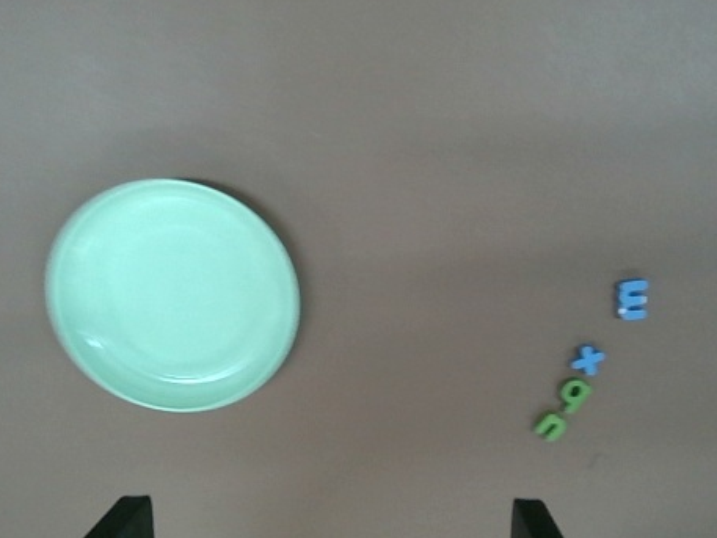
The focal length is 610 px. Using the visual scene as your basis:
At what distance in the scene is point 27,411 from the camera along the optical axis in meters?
0.549

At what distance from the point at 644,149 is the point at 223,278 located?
0.374 meters

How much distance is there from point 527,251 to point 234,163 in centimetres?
26.1

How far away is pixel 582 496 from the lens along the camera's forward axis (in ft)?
1.958

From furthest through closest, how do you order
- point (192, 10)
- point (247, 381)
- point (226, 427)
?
1. point (226, 427)
2. point (247, 381)
3. point (192, 10)

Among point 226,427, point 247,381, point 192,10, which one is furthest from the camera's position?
point 226,427

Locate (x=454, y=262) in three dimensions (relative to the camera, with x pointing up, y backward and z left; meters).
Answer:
(0.005, -0.531, -0.084)

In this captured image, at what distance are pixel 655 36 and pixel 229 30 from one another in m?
0.339

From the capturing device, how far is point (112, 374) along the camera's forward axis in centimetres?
52.9

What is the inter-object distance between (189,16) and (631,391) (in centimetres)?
50.8

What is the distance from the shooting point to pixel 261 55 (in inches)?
19.12

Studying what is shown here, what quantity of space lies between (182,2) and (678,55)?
397 millimetres

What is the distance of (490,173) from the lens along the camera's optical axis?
0.515 m

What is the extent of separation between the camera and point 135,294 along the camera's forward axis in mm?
522

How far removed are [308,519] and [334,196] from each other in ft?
1.046

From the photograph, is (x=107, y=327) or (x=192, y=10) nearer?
(x=192, y=10)

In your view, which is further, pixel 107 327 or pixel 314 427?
pixel 314 427

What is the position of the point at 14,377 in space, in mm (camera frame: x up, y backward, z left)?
(-97, -540, 306)

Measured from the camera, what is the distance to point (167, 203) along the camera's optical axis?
501 mm

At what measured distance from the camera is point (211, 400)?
1.746 ft

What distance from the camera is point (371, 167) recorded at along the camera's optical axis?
1.671 feet

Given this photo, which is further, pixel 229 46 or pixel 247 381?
pixel 247 381

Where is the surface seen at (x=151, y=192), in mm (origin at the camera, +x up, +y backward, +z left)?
(61, -491, 165)
